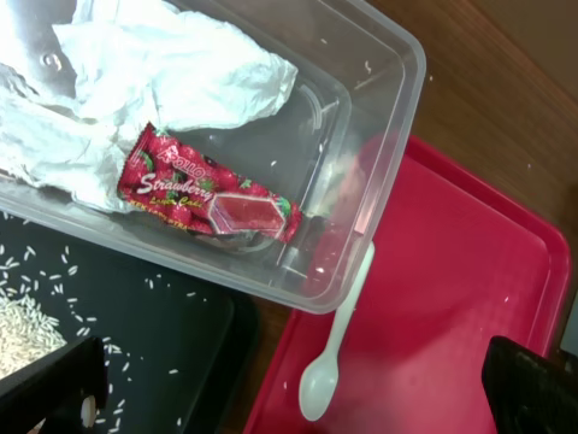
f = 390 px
In the plane normal to the approach direction, the tool must move to align with the crumpled napkin at pixel x=152, y=72 by 0.099 metres left and 0.044 metres up.
Centering the tool tip on the red wrapper at pixel x=206, y=192 calls for a sideways translation of 0.066 metres left.
Depth-wise, along the approach, the crumpled napkin at pixel x=152, y=72 lies in front of the fingers by 0.212 metres.
The along-axis distance from the fingertips to the red wrapper at pixel x=206, y=192 works out to 0.194 metres.
